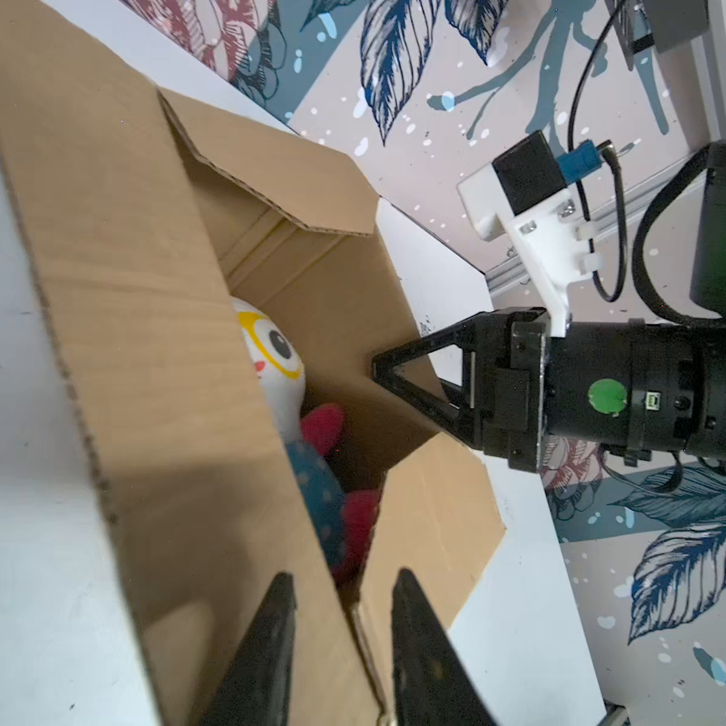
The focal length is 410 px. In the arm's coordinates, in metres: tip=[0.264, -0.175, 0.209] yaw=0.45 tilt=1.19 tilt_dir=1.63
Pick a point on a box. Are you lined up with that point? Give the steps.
Box: at (172, 202)
Spot straight below the gripper: (75, 615)
Error right in the picture ≈ -0.051 m, after correcting for the viewing angle (in raw pixels, the point is right of the landing spot)
Error up in the picture ≈ 0.104 m
Picture right, in the arm's axes = (cos(yaw), sin(yaw)) = (cos(0.45), sin(0.45)) = (0.900, 0.435)
Picture up, in the arm's axes = (-sin(yaw), cos(yaw)) = (-0.435, 0.900)
Move = error right × picture right + error up × picture up = -0.051 × (0.900, 0.435) + 0.104 × (-0.435, 0.900) = (-0.091, 0.071) m
Goal = tip + move = (0.264, -0.175) + (-0.091, 0.071) = (0.173, -0.104) m
Length of the move = √((-0.091)² + 0.071²) = 0.115 m
Lined up (within 0.02 m)? 0.115 ≥ 0.02, so no
